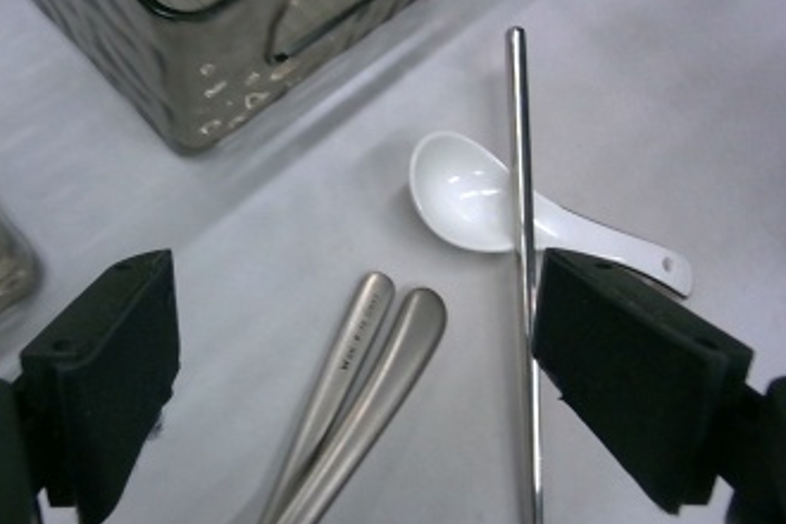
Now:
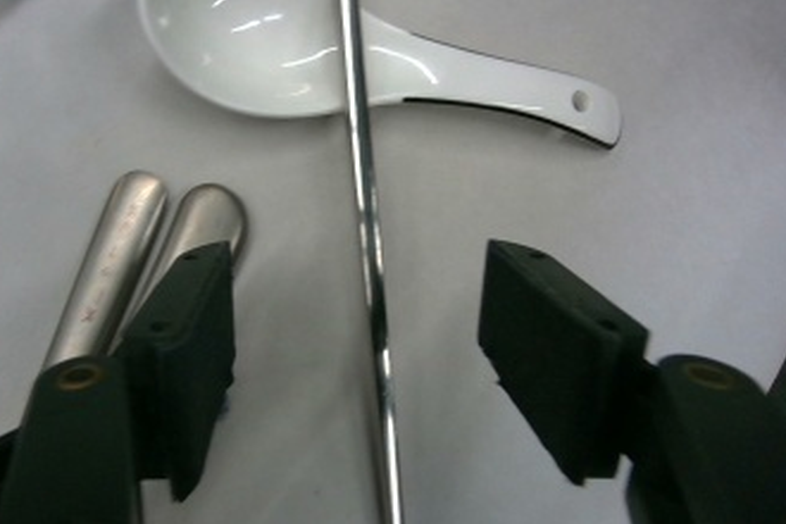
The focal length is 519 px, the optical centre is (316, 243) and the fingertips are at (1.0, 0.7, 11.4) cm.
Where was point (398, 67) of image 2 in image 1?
[552, 228]
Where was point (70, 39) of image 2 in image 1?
[337, 178]
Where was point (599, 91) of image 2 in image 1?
[680, 259]
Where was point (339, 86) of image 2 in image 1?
[512, 233]
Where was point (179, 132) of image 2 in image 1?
[404, 249]
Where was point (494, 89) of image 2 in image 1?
[609, 249]
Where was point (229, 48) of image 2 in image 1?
[449, 203]
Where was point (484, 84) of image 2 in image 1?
[605, 245]
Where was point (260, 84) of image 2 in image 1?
[464, 228]
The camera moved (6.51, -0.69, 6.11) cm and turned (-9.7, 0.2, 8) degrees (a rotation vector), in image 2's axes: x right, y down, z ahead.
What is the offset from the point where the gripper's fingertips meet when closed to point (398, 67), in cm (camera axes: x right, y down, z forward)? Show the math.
Match in image 1: (552, 228)
Lens distortion: small
Corrected for the turn = (552, 228) rotated by (9.7, -0.2, -8) degrees = (545, 105)
Disparity in x = 545 - 398 = 147 px
Pixels from centre = 545 - 316 = 229 px
Depth = (focal length * move right - pixels from centre * move ahead) / disparity = (519 * 6.51 - 229 * 6.11) / 147 = (3378.69 - 1399.19) / 147 = 1979.5 / 147 = 13.5 cm
Right of the camera = (x - centre x) * depth / focal length = (398 - 316) * 13.5 / 519 = 2.1 cm
Down from the camera = (y - centre y) * depth / focal length = (67 - 243) * 13.5 / 519 = -4.6 cm
Offset = (right, down, depth) - fingertips = (2.1, -4.6, 13.5) - (1.0, 0.7, 11.4) = (1.1, -5.3, 2.1) cm
Between the fingers? no
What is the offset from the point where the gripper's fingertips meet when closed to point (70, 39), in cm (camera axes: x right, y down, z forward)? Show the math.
Match in image 1: (337, 178)
Lens distortion: small
Corrected for the turn = (337, 178) rotated by (9.7, -0.2, -8) degrees = (320, 84)
Disparity in x = 320 - 70 = 250 px
Pixels from centre = 320 - 316 = 4 px
Depth = (focal length * move right - pixels from centre * move ahead) / disparity = (519 * 6.51 - 4 * 6.11) / 250 = (3378.69 - 24.44) / 250 = 3354.25 / 250 = 13.4 cm
Right of the camera = (x - centre x) * depth / focal length = (70 - 316) * 13.4 / 519 = -6.4 cm
Down from the camera = (y - centre y) * depth / focal length = (39 - 243) * 13.4 / 519 = -5.3 cm
Offset = (right, down, depth) - fingertips = (-6.4, -5.3, 13.4) - (1.0, 0.7, 11.4) = (-7.4, -6.0, 2.0) cm
Between the fingers? no
